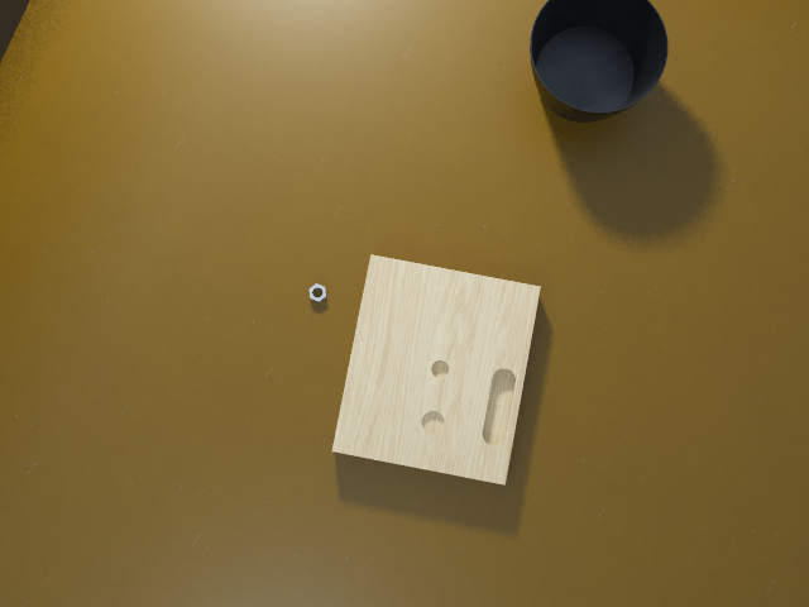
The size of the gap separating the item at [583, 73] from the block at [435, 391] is 16.8 centimetres.
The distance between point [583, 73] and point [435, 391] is 35.7 centimetres.
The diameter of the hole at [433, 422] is 2.2 centimetres.
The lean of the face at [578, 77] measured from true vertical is 90 deg.
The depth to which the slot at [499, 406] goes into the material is 1.4 centimetres.
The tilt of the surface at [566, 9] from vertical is 11 deg.
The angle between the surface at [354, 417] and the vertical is 90 deg.
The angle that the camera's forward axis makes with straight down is 6 deg.
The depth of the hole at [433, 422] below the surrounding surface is 0.5 centimetres.
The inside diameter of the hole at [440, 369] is 1.7 centimetres.
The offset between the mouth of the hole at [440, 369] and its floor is 0.8 centimetres.
